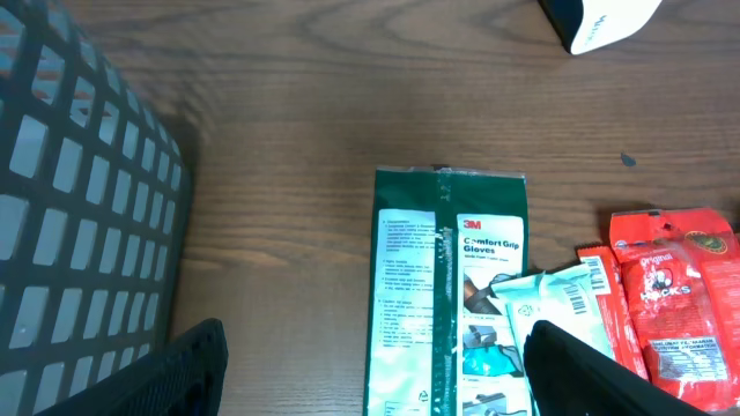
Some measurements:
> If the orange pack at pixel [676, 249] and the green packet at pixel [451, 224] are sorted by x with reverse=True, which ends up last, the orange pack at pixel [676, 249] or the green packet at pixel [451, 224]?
the green packet
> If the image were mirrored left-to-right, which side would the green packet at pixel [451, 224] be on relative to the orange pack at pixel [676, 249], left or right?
right
